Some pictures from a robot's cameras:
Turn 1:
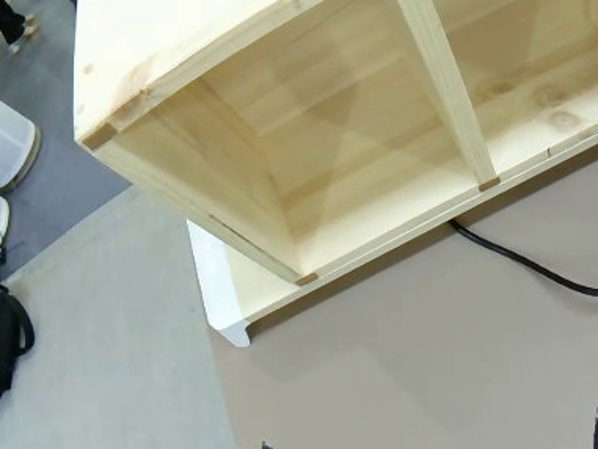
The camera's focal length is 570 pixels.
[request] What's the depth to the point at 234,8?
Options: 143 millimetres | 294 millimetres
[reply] 294 millimetres
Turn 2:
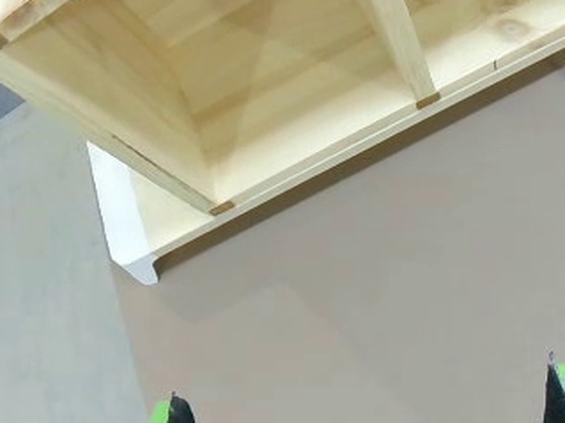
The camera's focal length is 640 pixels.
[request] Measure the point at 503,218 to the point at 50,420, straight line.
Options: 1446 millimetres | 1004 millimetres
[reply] 1446 millimetres
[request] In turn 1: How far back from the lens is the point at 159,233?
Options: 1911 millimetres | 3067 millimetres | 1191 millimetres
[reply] 1911 millimetres
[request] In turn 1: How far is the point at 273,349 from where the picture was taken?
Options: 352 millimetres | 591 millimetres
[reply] 591 millimetres
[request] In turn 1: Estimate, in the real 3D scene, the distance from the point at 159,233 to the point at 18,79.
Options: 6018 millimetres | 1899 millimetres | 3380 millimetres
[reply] 1899 millimetres
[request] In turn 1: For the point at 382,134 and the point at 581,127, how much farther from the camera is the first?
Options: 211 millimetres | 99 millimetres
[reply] 99 millimetres
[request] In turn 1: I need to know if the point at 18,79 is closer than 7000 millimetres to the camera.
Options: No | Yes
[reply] Yes
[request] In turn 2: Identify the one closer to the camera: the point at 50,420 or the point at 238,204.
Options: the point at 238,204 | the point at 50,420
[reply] the point at 238,204
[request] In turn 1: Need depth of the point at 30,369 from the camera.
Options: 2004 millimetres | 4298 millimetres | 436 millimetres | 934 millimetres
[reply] 2004 millimetres
